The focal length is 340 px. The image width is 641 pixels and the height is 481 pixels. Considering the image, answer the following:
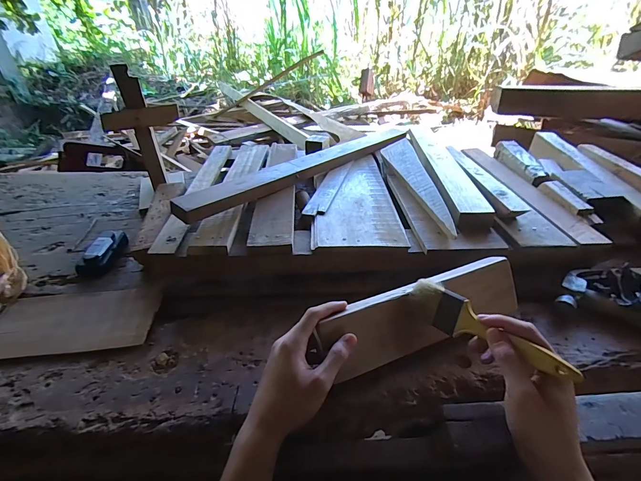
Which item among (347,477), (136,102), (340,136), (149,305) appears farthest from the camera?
(340,136)

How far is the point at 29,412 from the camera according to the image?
1.272 ft

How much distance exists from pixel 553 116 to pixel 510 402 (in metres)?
1.820

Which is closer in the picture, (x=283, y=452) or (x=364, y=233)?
(x=283, y=452)

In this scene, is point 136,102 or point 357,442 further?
point 136,102

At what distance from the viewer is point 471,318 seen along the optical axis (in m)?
0.372

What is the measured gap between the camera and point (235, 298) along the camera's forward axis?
1.724ft

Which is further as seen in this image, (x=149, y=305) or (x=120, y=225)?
(x=120, y=225)

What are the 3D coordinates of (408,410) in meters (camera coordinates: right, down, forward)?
(0.102, 0.196, 0.396)

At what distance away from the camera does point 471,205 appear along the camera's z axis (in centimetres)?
57.5

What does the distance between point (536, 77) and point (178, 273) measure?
1.916 meters

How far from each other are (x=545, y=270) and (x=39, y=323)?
2.371ft

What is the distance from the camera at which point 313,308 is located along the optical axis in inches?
15.56

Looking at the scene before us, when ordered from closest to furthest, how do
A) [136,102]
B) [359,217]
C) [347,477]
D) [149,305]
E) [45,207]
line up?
[347,477]
[149,305]
[359,217]
[136,102]
[45,207]

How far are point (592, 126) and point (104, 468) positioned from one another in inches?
81.05

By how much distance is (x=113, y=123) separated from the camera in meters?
0.647

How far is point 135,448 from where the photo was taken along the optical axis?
1.207 ft

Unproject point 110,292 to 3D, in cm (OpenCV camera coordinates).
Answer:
(-32.6, 8.1, 53.3)

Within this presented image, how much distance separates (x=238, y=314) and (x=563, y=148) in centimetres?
82.7

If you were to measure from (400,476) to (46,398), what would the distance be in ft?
1.360

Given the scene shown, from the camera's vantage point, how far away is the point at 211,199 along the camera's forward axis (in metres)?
0.558

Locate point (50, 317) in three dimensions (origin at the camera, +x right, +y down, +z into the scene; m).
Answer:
(-0.374, 0.107, 0.476)

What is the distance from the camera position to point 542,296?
0.501 metres
